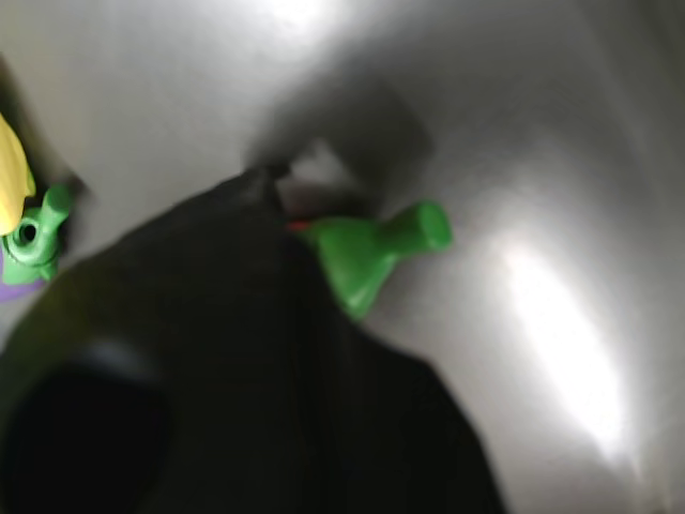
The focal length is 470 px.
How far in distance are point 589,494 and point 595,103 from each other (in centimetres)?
21.8

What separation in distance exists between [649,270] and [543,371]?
0.06m

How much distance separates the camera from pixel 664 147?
0.295 ft

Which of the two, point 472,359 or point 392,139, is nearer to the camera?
point 392,139

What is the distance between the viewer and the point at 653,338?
126mm

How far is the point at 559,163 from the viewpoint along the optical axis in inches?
4.02

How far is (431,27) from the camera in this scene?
90 mm

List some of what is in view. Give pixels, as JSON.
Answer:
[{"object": "green stem", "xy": [374, 252]}]

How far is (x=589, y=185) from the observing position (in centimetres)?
10.3

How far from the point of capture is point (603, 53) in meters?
0.08

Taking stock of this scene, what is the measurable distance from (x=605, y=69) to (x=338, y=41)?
0.06 m

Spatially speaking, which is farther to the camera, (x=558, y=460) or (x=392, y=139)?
(x=558, y=460)

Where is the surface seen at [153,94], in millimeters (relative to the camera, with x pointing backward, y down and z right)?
(-114, -46, -50)

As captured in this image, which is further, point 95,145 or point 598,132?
point 95,145

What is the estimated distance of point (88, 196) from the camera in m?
0.14

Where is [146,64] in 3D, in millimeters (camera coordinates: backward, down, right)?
(-109, -54, -51)

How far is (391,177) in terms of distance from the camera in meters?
0.12

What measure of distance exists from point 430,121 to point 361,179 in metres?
0.02
